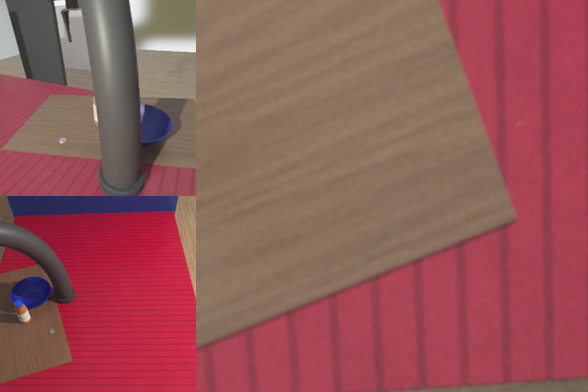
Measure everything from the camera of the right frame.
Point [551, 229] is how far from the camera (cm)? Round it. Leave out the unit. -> 35
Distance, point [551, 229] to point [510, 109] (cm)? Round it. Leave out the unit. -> 8
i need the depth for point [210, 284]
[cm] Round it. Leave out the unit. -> 31
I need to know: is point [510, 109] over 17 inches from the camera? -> no
